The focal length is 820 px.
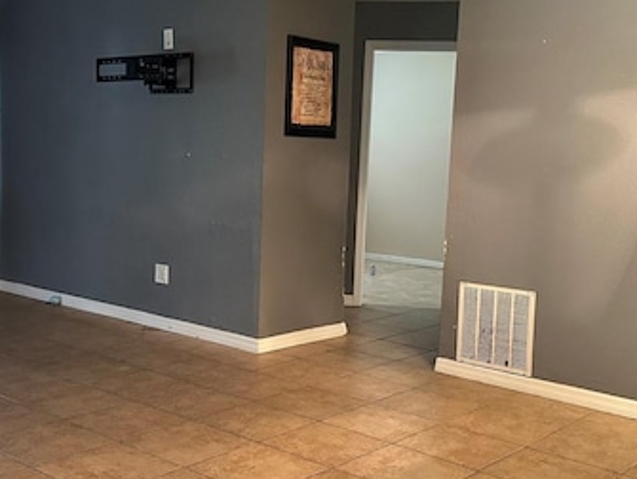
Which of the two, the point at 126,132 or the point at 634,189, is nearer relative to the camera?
the point at 634,189

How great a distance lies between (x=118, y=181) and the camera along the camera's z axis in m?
5.35

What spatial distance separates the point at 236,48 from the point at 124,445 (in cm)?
242

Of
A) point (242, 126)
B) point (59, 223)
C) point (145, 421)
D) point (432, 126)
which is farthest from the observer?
point (432, 126)

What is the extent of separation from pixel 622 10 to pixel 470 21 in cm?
76

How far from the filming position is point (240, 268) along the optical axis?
4.70 meters

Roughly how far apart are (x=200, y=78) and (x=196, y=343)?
5.14 feet

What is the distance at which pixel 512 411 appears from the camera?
373cm

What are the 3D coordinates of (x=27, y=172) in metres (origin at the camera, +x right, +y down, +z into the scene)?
(-2.17, -0.50, 6.02)

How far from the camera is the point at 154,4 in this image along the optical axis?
5.03 metres

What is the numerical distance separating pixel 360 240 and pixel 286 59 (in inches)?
73.6

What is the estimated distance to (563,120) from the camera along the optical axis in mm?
3871

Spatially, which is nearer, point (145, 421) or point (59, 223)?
point (145, 421)

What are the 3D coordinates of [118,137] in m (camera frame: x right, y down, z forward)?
(-1.31, -0.67, 5.34)

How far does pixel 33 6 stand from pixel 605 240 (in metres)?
4.32

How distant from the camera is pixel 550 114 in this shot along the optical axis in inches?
154

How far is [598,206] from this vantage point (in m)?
3.77

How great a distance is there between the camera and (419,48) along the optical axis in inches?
239

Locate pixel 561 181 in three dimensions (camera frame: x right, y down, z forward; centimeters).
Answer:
(115, -27, 388)

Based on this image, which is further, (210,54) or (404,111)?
(404,111)

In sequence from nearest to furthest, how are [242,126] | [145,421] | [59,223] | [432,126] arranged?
[145,421]
[242,126]
[59,223]
[432,126]

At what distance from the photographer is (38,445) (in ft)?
10.2

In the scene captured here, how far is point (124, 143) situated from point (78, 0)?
109 cm
